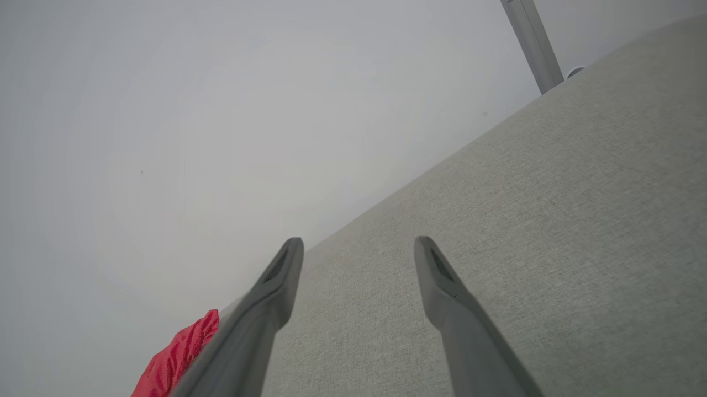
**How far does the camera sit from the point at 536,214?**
9 inches

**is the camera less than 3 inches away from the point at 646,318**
no

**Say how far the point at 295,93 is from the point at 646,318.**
22 inches

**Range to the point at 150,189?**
25 inches

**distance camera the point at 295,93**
21 inches

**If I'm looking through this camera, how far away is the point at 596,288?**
7 inches

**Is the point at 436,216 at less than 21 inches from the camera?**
yes

